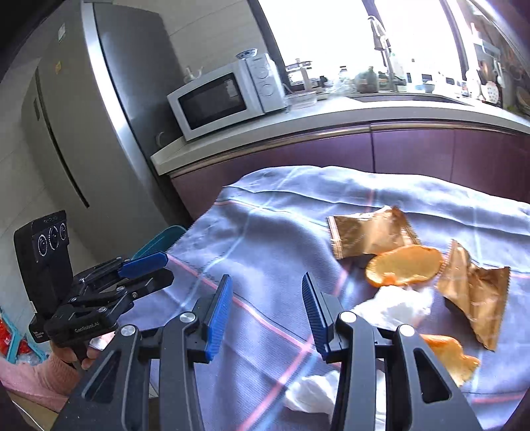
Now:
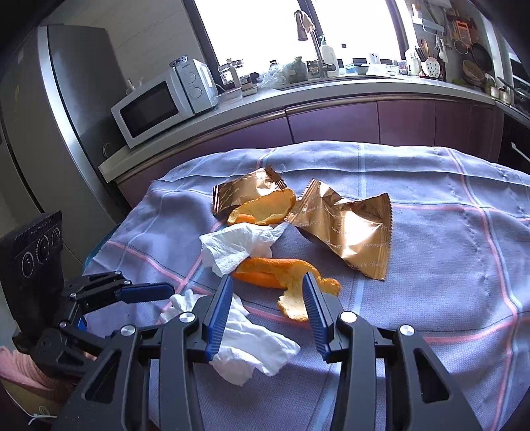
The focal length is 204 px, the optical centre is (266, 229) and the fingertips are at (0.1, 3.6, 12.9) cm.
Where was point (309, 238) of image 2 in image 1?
[450, 309]
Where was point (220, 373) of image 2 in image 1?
out of view
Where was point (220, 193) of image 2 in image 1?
[340, 229]
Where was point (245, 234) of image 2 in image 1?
[407, 308]
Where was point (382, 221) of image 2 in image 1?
[500, 293]
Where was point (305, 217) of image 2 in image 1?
[452, 287]
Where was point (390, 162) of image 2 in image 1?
[496, 219]
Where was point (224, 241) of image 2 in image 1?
[388, 316]
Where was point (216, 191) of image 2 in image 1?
[333, 224]
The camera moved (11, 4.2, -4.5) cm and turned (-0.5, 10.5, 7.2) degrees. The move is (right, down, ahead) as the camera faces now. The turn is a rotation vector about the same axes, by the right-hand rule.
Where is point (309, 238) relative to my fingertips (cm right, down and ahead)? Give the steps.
In image 1: (450, 309)
Lens distortion: too large to triangulate
Estimated depth ~ 18.7 cm
Right of the camera = (x - centre x) * depth / focal length = (309 - 266) * 18.7 / 204 = 3.9 cm
Down from the camera = (y - centre y) * depth / focal length = (238 - 229) * 18.7 / 204 = 0.8 cm
Offset = (right, down, depth) - fingertips = (3.9, 0.8, 18.7) - (0.1, 3.6, 12.9) = (3.8, -2.8, 5.8) cm
Between the fingers? no
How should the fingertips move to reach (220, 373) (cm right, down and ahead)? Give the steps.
In image 1: out of view, so can't triangulate
Estimated depth ~ 11.4 cm
Right of the camera ~ -3.2 cm
Down from the camera ~ 10.0 cm
Offset = (right, down, depth) - fingertips = (-3.2, 10.0, 11.4) - (0.1, 3.6, 12.9) = (-3.3, 6.4, -1.5) cm
Between the fingers? no
